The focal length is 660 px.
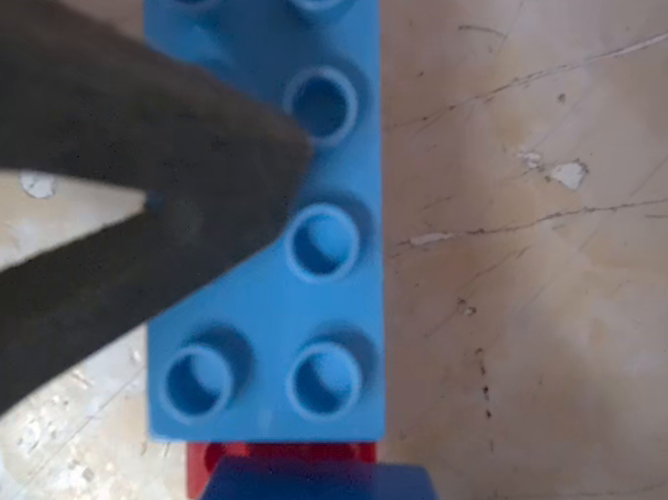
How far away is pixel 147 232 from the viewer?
0.07 meters

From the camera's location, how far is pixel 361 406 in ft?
0.31

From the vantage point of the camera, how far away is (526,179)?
149 mm

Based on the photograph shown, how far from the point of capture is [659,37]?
0.495ft

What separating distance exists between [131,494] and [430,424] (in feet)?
0.22

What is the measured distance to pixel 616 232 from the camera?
0.15 metres

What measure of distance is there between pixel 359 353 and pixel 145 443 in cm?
7.4

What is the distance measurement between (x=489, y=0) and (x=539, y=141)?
3.1 centimetres

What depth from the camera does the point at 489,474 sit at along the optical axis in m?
0.14

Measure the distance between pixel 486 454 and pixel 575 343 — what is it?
0.03m

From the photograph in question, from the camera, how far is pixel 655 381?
5.79 inches

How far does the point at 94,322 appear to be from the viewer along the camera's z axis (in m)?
0.07

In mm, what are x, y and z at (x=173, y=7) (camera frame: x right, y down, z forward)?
(-22, -30, 88)

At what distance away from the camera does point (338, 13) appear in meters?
0.09

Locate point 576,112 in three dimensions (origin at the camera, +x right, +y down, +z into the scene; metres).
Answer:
(0.053, -0.028, 0.150)

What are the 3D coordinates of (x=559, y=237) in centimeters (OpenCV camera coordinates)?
(4.9, -0.2, 14.8)
